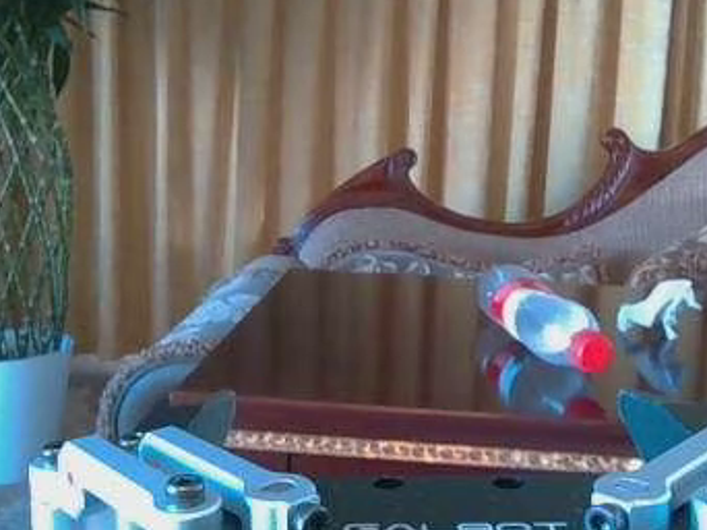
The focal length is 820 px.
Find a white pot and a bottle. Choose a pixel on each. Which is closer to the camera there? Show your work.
White pot: pixel (5, 402), depth ≈ 207.6 cm
Bottle: pixel (561, 332), depth ≈ 69.0 cm
Compare the depths: 69.0 < 207.6
Closer: bottle
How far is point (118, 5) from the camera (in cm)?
271.6
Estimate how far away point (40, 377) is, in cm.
212.1
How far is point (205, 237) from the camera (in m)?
2.826
